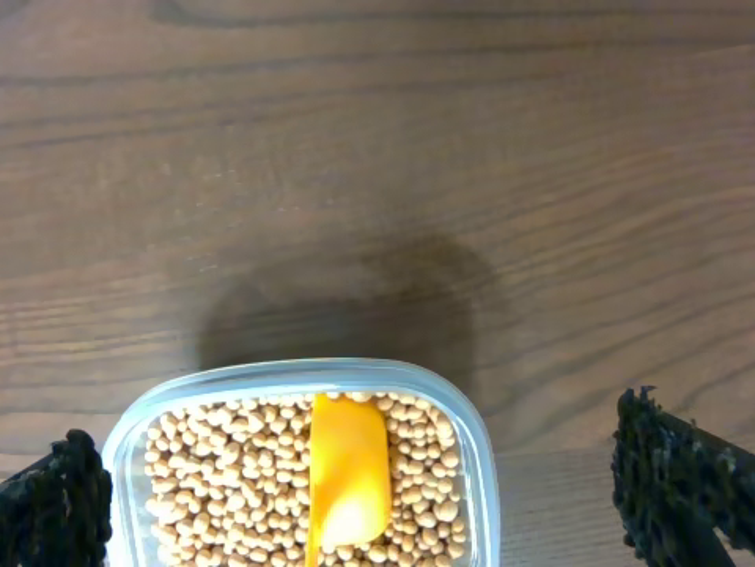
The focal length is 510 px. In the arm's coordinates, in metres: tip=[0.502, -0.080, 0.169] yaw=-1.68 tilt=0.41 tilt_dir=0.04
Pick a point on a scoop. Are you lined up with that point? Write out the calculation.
Scoop: at (351, 478)
Spot straight below the gripper: (360, 361)
Offset right in the picture ~ -0.003 m
Offset up in the picture ~ -0.048 m
Picture right, in the arm's axes = (cos(yaw), sin(yaw)) = (cos(-1.68), sin(-1.68)) = (-0.109, -0.994)
Picture up, in the arm's axes = (-sin(yaw), cos(yaw)) = (0.994, -0.109)
Move = offset right * picture right + offset up * picture up = -0.003 * (-0.109, -0.994) + (-0.048) * (0.994, -0.109) = (-0.047, 0.008) m
Target = tip + move = (0.502, -0.080) + (-0.047, 0.008) = (0.455, -0.072) m
Length of the move = sqrt((-0.047)**2 + 0.008**2) = 0.048 m
Lined up (within 0.02 m)? 0.048 >= 0.02, so no
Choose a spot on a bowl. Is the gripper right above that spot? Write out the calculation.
Bowl: at (323, 375)
Spot straight below the gripper: (360, 361)
Offset right in the picture ~ -0.015 m
Offset up in the picture ~ -0.007 m
Picture right, in the arm's axes = (cos(yaw), sin(yaw)) = (cos(-1.68), sin(-1.68)) = (-0.109, -0.994)
Picture up, in the arm's axes = (-sin(yaw), cos(yaw)) = (0.994, -0.109)
Move = offset right * picture right + offset up * picture up = -0.015 * (-0.109, -0.994) + (-0.007) * (0.994, -0.109) = (-0.005, 0.016) m
Target = tip + move = (0.502, -0.080) + (-0.005, 0.016) = (0.497, -0.064) m
Length of the move = sqrt((-0.005)**2 + 0.016**2) = 0.017 m
Lined up (within 0.02 m)? 0.017 < 0.02, so yes
